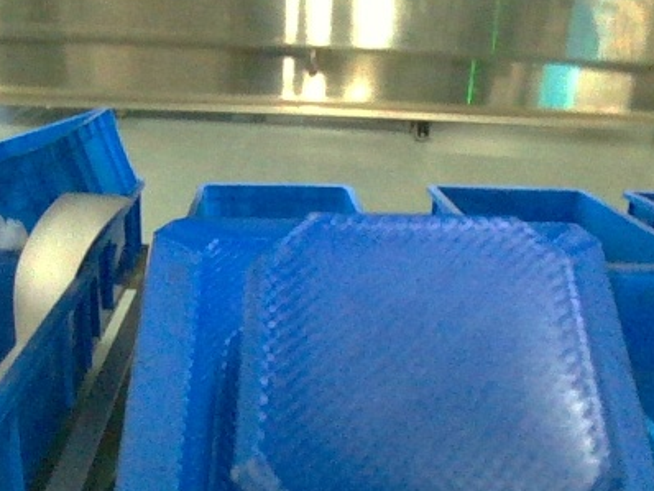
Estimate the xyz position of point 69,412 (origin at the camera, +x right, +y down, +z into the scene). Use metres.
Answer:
(-0.332, 0.217, 0.830)

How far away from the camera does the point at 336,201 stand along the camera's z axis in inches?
55.81

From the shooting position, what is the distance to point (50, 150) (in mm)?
959

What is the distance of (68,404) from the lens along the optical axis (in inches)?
32.55

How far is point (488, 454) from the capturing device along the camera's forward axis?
0.222 feet

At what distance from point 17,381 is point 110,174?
24.58 inches

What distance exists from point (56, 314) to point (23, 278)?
0.526 feet

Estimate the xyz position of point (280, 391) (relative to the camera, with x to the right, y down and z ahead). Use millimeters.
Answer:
(-5, 16, 72)

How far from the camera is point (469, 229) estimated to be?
0.237ft

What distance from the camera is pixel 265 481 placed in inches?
2.64

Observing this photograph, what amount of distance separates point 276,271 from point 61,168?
0.989m

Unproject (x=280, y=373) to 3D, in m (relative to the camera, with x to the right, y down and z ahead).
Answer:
(-0.005, 0.014, 0.073)

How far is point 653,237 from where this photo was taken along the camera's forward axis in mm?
1204

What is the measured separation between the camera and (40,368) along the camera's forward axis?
693mm

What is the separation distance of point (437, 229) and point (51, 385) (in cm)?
77.2

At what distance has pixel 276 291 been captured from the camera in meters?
0.075
